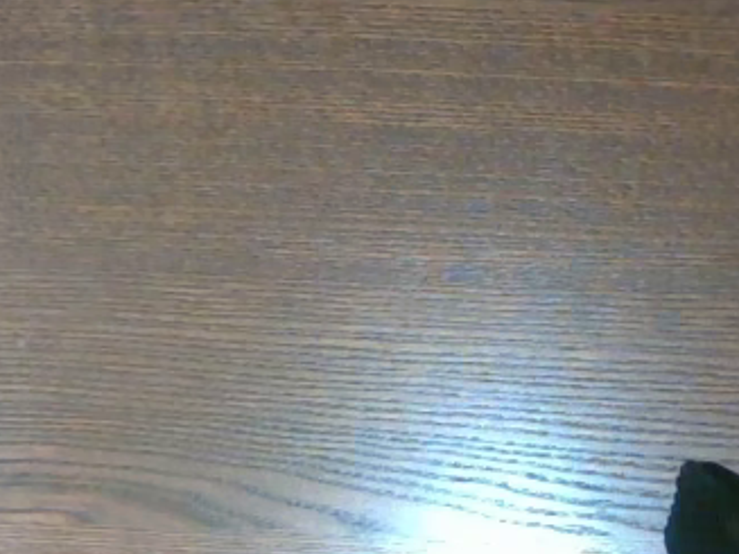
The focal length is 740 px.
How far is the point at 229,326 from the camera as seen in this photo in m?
0.231

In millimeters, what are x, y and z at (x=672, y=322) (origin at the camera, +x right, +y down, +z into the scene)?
(95, 14, 241)

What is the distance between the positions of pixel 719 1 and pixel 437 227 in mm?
104

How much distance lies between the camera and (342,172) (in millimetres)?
221

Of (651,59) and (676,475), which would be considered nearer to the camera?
(651,59)

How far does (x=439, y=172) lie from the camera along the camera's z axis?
8.77 inches

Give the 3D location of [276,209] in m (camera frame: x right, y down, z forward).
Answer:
(-0.029, -0.021, 0.222)

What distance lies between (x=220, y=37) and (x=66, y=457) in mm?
145

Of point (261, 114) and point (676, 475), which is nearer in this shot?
point (261, 114)

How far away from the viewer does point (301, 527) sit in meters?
0.252

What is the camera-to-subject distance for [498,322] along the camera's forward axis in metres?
0.237

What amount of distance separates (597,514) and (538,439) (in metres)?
0.035

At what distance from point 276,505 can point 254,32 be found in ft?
0.501

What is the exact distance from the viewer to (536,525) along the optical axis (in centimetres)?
25.8

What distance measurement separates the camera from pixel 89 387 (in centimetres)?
23.3

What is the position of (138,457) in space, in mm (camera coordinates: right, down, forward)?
(-76, 60, 241)

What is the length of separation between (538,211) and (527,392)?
5.9 cm

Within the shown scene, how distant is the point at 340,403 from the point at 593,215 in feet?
0.324

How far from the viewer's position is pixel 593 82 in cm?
21.9

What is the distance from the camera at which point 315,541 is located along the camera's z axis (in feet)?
0.831

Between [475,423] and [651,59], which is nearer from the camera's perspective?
[651,59]
